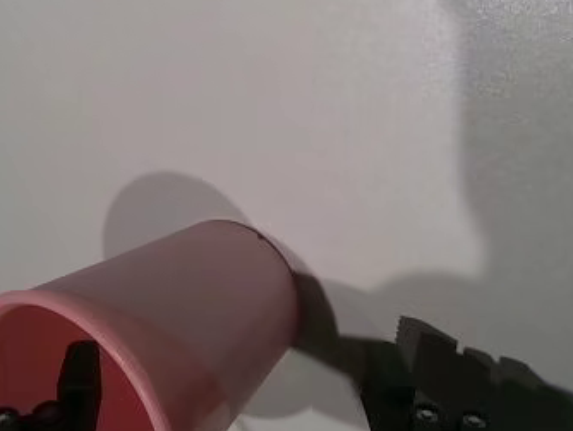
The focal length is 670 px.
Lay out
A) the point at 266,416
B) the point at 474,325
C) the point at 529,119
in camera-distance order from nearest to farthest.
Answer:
the point at 529,119 → the point at 474,325 → the point at 266,416

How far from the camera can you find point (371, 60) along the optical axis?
0.595 feet

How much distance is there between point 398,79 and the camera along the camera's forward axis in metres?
0.180

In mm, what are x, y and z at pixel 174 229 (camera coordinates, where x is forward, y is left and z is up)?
(228, 39, -5)

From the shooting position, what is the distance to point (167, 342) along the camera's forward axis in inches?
5.93

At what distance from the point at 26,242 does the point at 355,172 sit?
0.483 ft

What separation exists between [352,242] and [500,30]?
0.070 metres

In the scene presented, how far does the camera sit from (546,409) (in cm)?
18.9

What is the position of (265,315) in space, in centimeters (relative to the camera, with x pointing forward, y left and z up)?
(19.2, 0.6, -2.8)

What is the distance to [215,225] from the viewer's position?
21.1 cm

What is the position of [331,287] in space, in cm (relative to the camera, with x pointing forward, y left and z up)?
(20.7, -1.3, -2.1)

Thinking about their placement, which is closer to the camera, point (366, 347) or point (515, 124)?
point (515, 124)

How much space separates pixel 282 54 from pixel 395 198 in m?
0.052

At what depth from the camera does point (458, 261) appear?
0.187 m

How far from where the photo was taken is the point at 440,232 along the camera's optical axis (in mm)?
187

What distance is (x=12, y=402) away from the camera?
0.576 ft

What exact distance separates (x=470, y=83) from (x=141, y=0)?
0.342 feet

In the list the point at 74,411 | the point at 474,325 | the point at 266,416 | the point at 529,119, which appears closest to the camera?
the point at 74,411

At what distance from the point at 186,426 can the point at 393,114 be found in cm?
9.6

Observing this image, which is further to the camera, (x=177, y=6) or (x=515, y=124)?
(x=177, y=6)

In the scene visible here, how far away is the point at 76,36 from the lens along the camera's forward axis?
0.224 m

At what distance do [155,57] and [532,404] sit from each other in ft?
0.486
